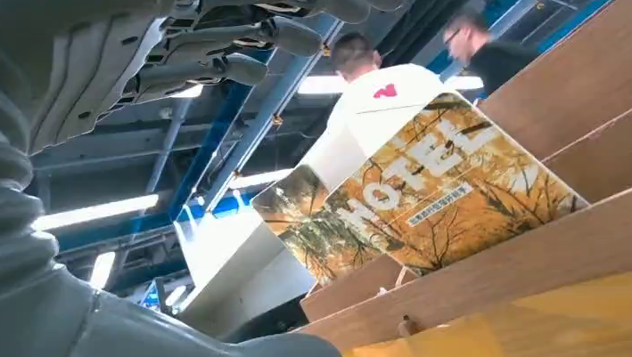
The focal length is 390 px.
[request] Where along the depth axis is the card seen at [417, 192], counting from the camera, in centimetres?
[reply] 10.0 centimetres
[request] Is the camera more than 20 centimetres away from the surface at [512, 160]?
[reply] no
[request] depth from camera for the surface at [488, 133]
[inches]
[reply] 3.2 inches
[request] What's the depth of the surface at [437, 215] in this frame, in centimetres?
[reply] 10.2 centimetres
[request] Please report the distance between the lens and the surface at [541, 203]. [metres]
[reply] 0.087 metres
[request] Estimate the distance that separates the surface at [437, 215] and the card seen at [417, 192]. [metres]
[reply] 0.009 metres
